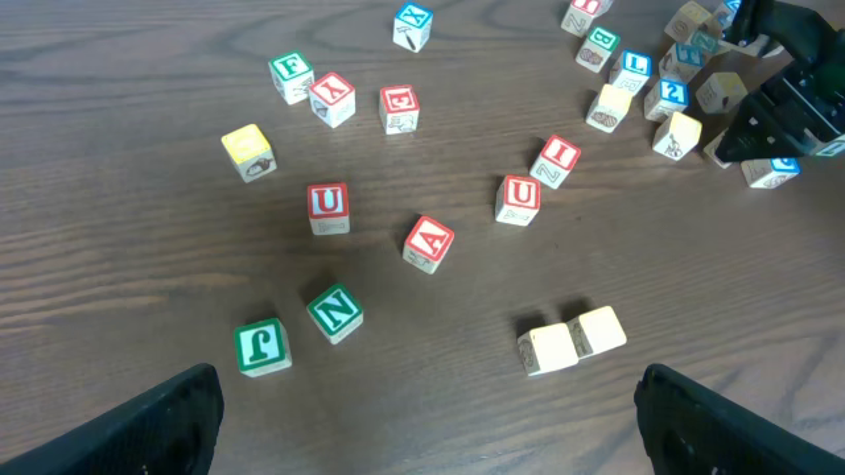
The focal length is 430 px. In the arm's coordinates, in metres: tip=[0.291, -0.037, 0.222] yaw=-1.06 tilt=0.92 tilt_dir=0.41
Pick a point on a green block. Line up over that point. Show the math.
Green block: pixel (336, 310)
Where the gripper would land: (380, 429)
Offset right in the picture ≈ -0.036 m
Offset up in the picture ≈ 0.075 m
Picture right, in the arm's axes = (cos(yaw), sin(yaw)) = (cos(-1.06), sin(-1.06)) = (0.489, -0.872)
Picture up, in the arm's axes = (-sin(yaw), cos(yaw)) = (0.872, 0.489)
Move = offset right · picture right + offset up · picture up = -0.036 · (0.489, -0.872) + 0.075 · (0.872, 0.489) = (0.048, 0.068) m
Target = tip + move = (0.291, -0.037) + (0.048, 0.068) = (0.339, 0.031) m
Distance to move = √(0.048² + 0.068²) = 0.083 m
Lined up before moving (within 0.02 m)? 0.083 ≥ 0.02, so no
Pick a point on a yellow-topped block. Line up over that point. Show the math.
Yellow-topped block: pixel (244, 143)
Where the gripper would land: (380, 429)
Offset right in the picture ≈ -0.122 m
Offset up in the picture ≈ 0.208 m
Picture right, in the arm's axes = (cos(yaw), sin(yaw)) = (cos(-1.06), sin(-1.06)) = (0.489, -0.872)
Picture up, in the arm's axes = (-sin(yaw), cos(yaw)) = (0.872, 0.489)
Move = offset right · picture right + offset up · picture up = -0.122 · (0.489, -0.872) + 0.208 · (0.872, 0.489) = (0.122, 0.208) m
Target = tip + move = (0.291, -0.037) + (0.122, 0.208) = (0.413, 0.171) m
Distance to move = √(0.122² + 0.208²) = 0.241 m
Lined up before moving (within 0.02 m)? 0.241 ≥ 0.02, so no
